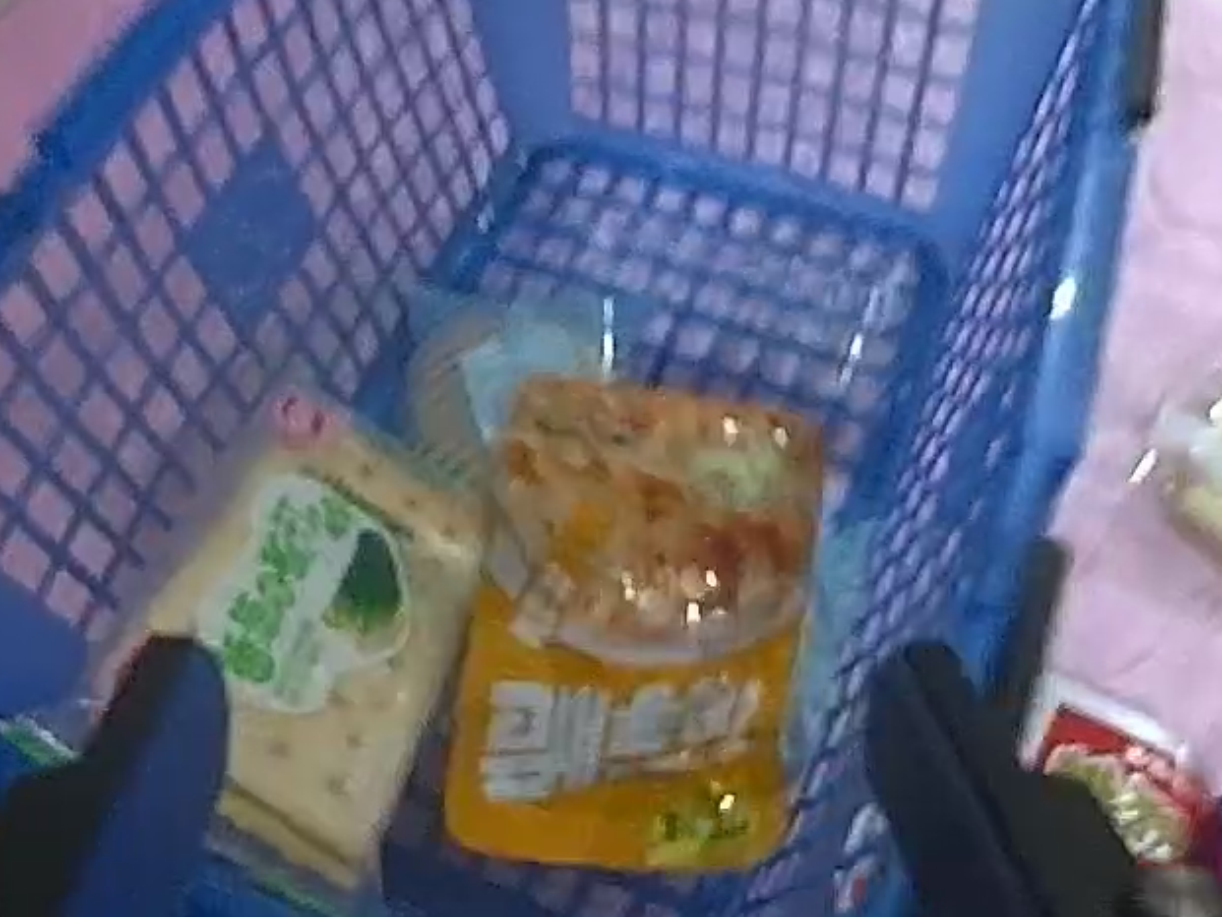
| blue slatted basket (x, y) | column 69, row 368 |
